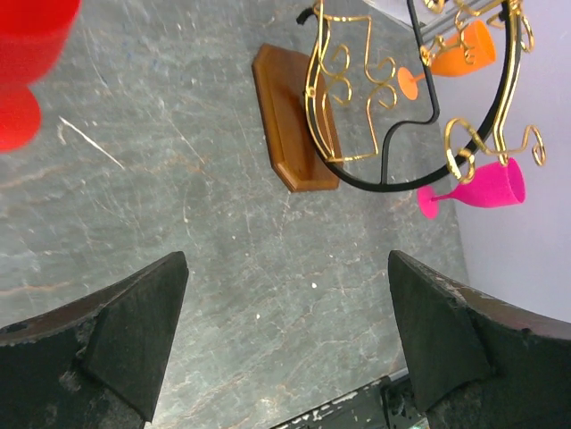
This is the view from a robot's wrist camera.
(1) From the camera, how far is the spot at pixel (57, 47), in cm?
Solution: 19.5 cm
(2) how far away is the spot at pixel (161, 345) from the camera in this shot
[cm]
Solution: 12.1 cm
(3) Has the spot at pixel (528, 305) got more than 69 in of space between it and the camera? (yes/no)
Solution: no
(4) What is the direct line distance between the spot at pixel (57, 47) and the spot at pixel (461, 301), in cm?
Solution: 23.6 cm
